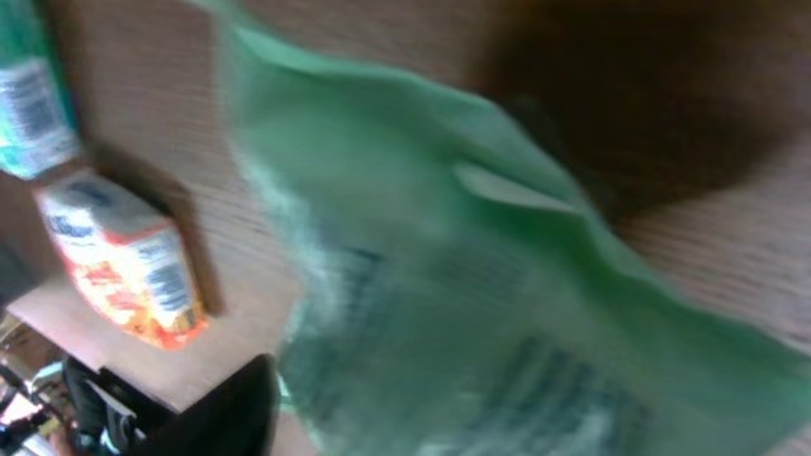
the thin green bag seen at column 494, row 337 offset from gripper (L/R):
right: 2 centimetres
